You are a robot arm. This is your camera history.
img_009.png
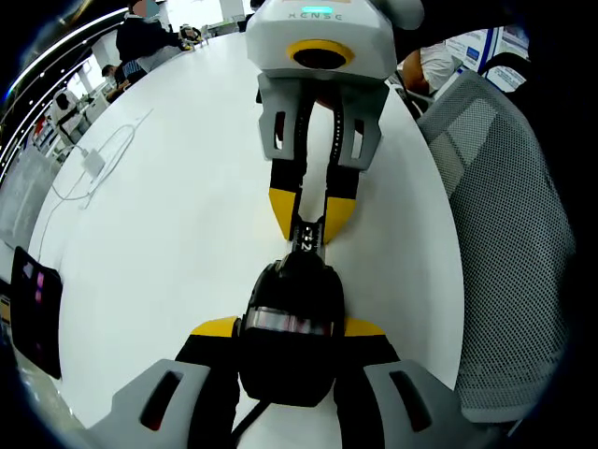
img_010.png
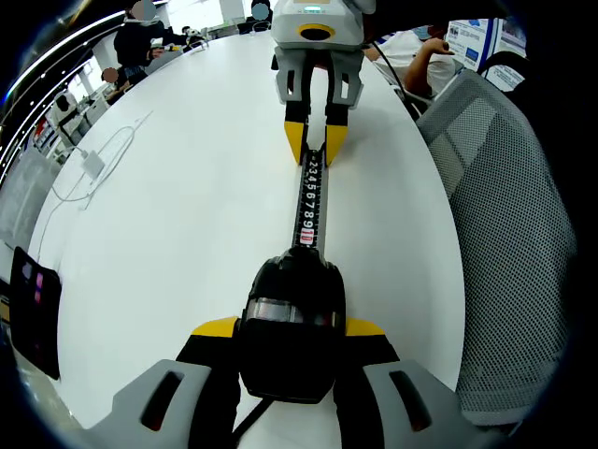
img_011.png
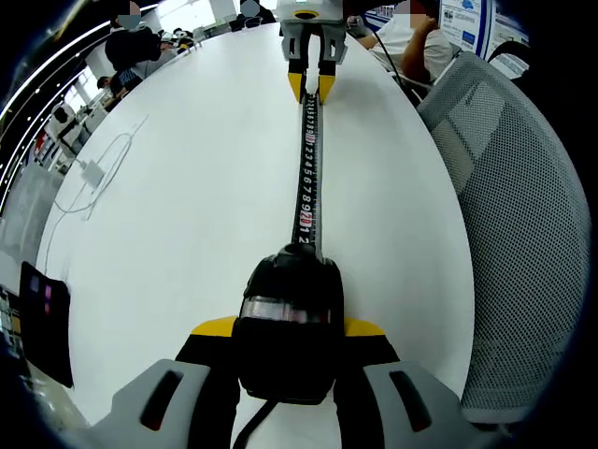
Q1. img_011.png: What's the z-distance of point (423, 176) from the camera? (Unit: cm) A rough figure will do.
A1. approx. 18 cm

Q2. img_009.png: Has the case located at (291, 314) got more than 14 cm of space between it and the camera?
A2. no

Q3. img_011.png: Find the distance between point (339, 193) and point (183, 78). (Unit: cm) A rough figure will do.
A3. approx. 67 cm

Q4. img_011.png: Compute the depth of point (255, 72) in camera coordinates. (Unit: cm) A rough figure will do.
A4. approx. 34 cm

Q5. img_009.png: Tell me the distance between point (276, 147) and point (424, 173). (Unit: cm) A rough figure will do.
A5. approx. 19 cm

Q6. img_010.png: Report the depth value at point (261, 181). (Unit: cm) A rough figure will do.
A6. approx. 21 cm

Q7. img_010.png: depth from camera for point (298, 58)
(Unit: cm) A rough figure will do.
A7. approx. 14 cm

